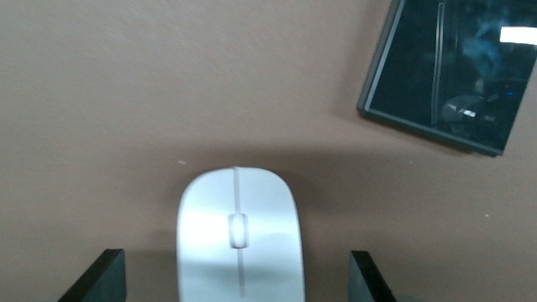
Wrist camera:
left or right from the gripper to the phone	right
gripper-frame up/down to the phone	up 8.4cm
the phone offset from the jaw tips along pointing direction	1.3cm
move to the white mouse in tool frame	right 0.1cm, up 0.1cm, back 0.2cm
